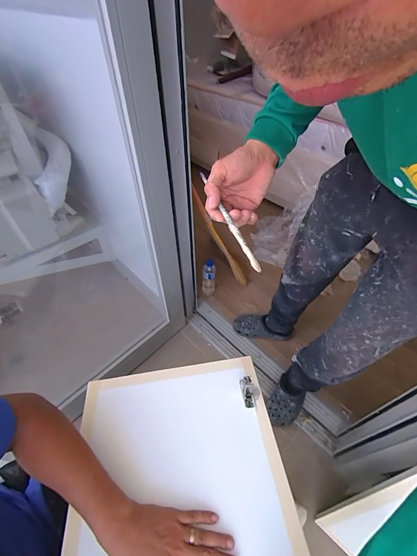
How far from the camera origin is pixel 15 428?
0.40m

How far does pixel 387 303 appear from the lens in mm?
502

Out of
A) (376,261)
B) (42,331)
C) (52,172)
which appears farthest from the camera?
(42,331)

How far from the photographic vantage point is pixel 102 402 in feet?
1.82

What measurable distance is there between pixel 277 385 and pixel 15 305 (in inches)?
48.87

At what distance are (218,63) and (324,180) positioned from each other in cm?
169.5

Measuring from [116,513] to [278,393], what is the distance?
0.67 metres

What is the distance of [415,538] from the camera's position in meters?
0.23

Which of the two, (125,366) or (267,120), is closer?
(267,120)

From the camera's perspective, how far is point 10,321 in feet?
3.92

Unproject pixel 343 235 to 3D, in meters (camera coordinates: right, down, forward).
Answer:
(0.328, -0.104, 0.635)

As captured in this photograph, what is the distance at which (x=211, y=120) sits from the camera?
5.697ft

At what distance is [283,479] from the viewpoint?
484 mm

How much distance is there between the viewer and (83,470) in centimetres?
41.8

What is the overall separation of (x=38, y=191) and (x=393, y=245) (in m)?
1.06

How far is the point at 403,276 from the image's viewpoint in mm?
472

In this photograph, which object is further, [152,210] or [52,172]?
[52,172]

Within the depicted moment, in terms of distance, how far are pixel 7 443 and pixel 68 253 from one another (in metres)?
0.87

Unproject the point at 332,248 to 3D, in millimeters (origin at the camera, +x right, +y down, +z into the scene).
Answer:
(320, -76, 678)

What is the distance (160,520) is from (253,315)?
0.83m

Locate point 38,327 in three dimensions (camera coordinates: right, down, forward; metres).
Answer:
(-0.695, 0.203, 1.070)

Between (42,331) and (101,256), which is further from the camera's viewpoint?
(101,256)

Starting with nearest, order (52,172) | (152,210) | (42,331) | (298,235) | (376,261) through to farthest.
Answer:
(376,261), (152,210), (298,235), (52,172), (42,331)
